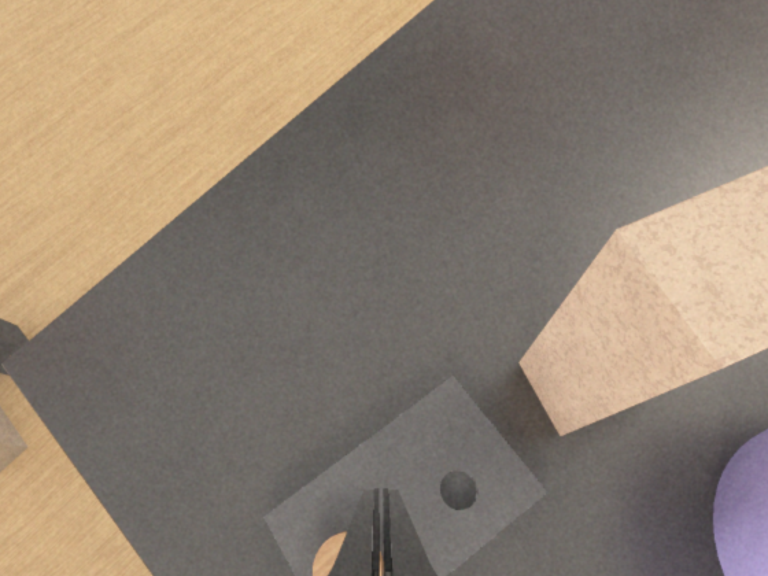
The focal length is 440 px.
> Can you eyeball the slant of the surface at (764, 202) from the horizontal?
roughly 0°
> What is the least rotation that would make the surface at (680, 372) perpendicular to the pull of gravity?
roughly 90°
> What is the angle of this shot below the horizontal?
roughly 64°
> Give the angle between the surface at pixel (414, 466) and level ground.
roughly 0°
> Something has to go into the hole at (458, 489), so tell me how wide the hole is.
roughly 1 inch
